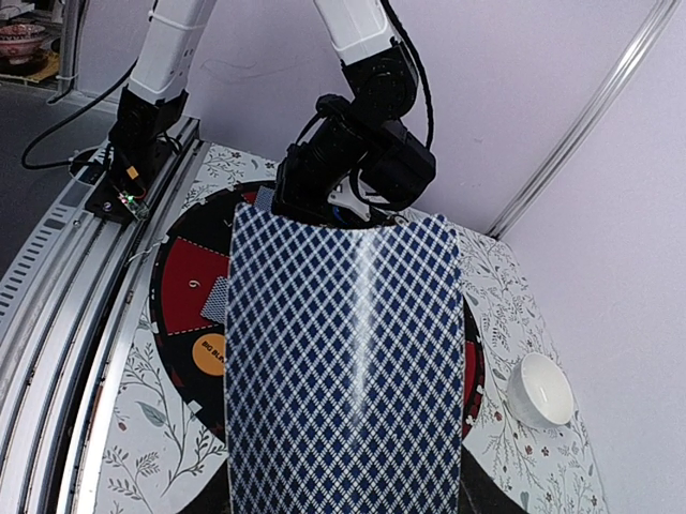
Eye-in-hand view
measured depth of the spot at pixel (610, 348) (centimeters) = 51.2
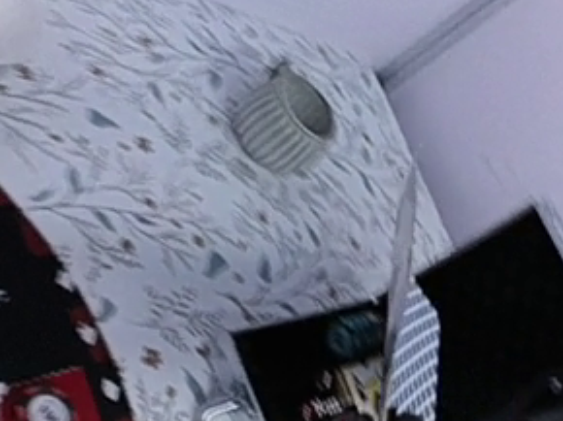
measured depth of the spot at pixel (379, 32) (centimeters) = 97.1
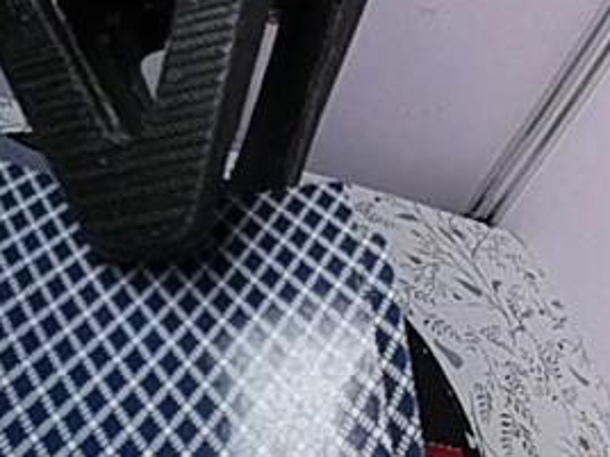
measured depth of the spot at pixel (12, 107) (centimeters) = 60.0
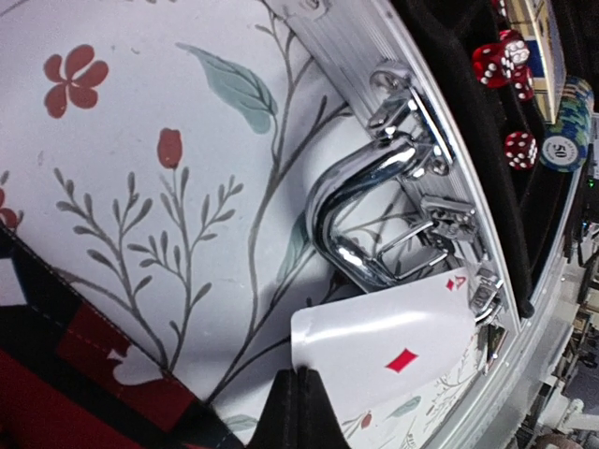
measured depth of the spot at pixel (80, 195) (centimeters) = 6.0
